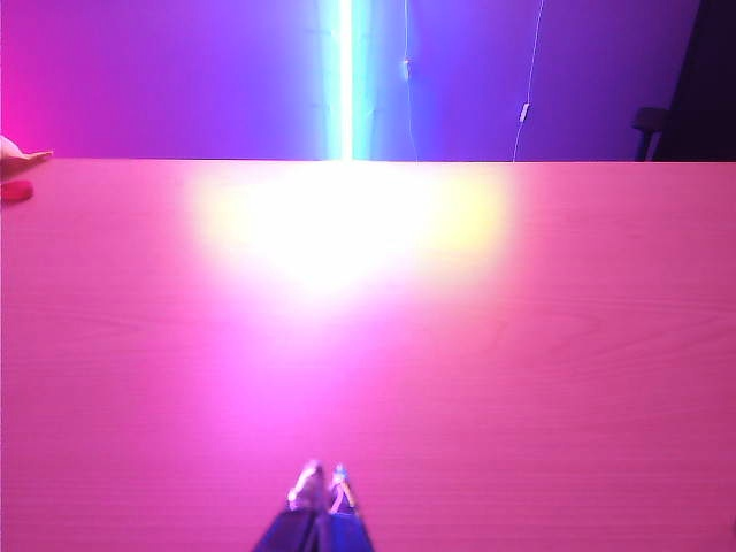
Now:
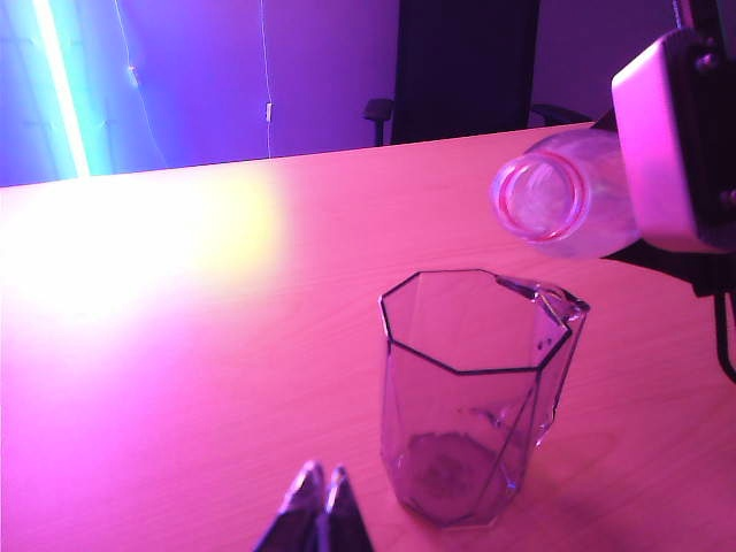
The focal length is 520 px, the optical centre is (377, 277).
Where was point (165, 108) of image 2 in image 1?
[427, 102]
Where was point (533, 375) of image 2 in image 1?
out of view
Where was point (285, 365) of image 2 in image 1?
[593, 385]
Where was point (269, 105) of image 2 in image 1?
[526, 105]
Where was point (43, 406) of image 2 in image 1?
[367, 363]
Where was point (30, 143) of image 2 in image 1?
[311, 123]
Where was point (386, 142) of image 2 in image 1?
[649, 157]
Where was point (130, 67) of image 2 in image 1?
[405, 61]
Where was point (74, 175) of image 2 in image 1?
[338, 156]
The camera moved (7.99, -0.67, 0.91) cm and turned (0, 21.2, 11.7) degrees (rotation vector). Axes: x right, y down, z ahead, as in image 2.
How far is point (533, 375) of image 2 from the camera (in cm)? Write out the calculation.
Match in image 1: out of view, so can't triangulate
Depth by eye ≈ 19.3 cm
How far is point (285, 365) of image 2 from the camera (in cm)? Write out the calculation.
Match in image 1: (593, 385)
Lens distortion: small
With the camera's turn undone = (593, 385) rotated by (0, -21.2, -11.7) degrees = (406, 353)
Shift in x = 406 − 285 = 121 px
Pixels from centre = 406 − 377 = 29 px
Depth = (focal length × move right − pixels from centre × move ahead) / shift = (520 × 7.99 − 29 × 0.91) / 121 = (4154.8 − 26.39) / 121 = 4128.41 / 121 = 34.1 cm
